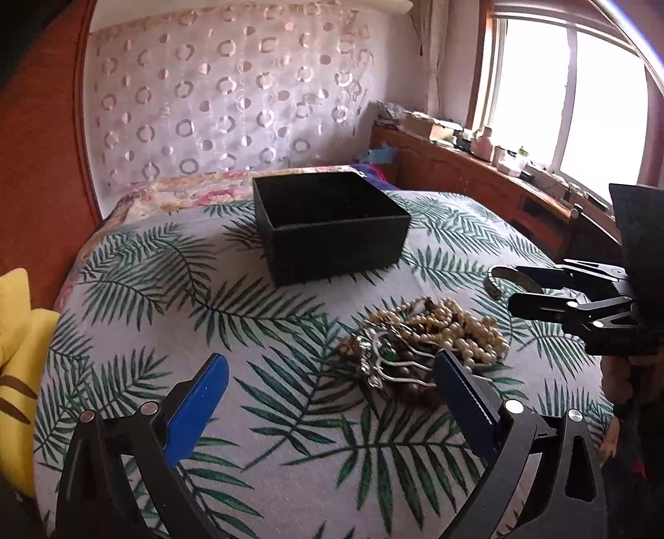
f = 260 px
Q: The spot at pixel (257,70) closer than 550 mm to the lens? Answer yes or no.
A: No.
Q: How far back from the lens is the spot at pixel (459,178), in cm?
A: 135.9 cm.
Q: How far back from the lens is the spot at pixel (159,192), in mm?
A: 989 mm.
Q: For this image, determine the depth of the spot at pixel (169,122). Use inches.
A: 52.5 in.
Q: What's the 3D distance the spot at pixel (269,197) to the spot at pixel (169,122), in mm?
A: 1900 mm.
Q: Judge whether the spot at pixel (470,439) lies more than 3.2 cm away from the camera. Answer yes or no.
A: Yes.
